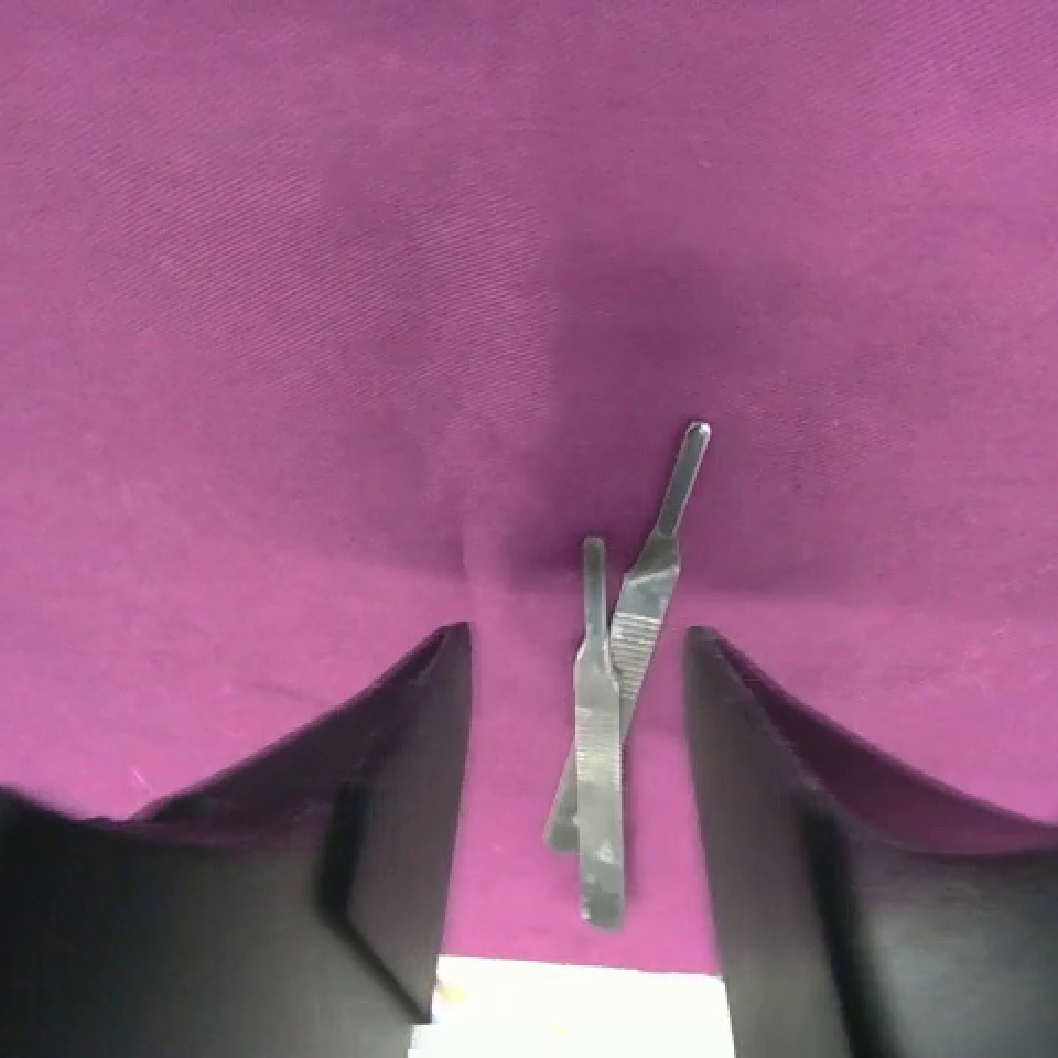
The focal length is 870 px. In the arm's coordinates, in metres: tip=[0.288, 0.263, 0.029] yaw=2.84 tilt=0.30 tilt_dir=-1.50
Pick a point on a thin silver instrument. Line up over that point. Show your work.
Thin silver instrument: pixel (646, 589)
Spot straight below the gripper: (585, 593)
Offset right in the picture: about 0.012 m
Offset up in the picture: about 0.002 m
Picture right, in the arm's axes = (cos(yaw), sin(yaw)) = (cos(2.84), sin(2.84)) = (-0.955, 0.297)
Picture up, in the arm's axes = (-sin(yaw), cos(yaw)) = (-0.297, -0.955)
Move = offset right * picture right + offset up * picture up = 0.012 * (-0.955, 0.297) + 0.002 * (-0.297, -0.955) = (-0.012, 0.002) m
New position = tip + move = (0.288, 0.263) + (-0.012, 0.002) = (0.276, 0.265) m
Length of the move = sqrt((-0.012)^2 + 0.002^2) = 0.012 m
Lined up to begin with (within 0.02 m)? 0.012 < 0.02, so yes
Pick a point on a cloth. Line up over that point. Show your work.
Cloth: pixel (285, 318)
Spot straight below the gripper: (585, 593)
Offset right in the picture: about -0.046 m
Offset up in the picture: about 0.052 m
Picture right, in the arm's axes = (cos(yaw), sin(yaw)) = (cos(2.84), sin(2.84)) = (-0.955, 0.297)
Picture up, in the arm's axes = (-sin(yaw), cos(yaw)) = (-0.297, -0.955)
Move = offset right * picture right + offset up * picture up = -0.046 * (-0.955, 0.297) + 0.052 * (-0.297, -0.955) = (0.028, -0.063) m
New position = tip + move = (0.288, 0.263) + (0.028, -0.063) = (0.316, 0.200) m
Length of the move = sqrt(0.028^2 + (-0.063)^2) = 0.069 m
Lined up to begin with (within 0.02 m)? 0.069 >= 0.02, so no
